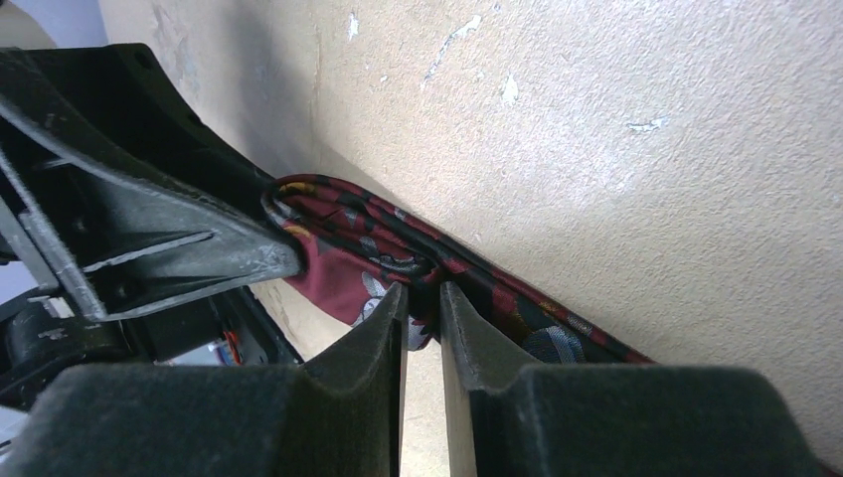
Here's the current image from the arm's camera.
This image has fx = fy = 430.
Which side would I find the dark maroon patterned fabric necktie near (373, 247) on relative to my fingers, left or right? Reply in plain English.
Going by the photo, left.
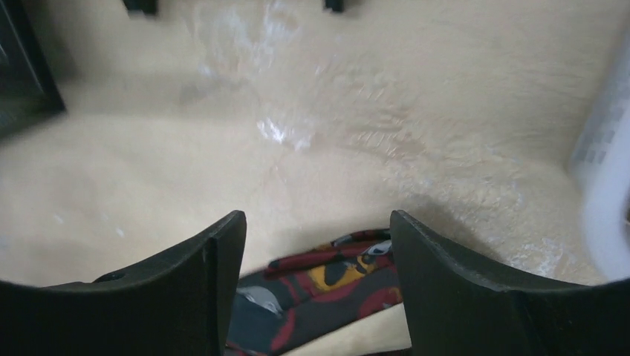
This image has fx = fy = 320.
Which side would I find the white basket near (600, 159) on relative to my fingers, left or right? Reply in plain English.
Going by the photo, right.
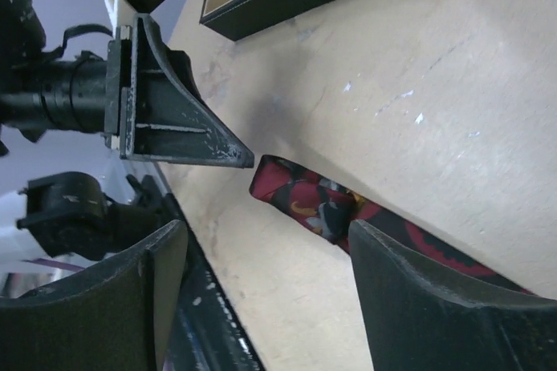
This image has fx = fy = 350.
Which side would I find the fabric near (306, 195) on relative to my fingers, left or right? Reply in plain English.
Going by the photo, right.
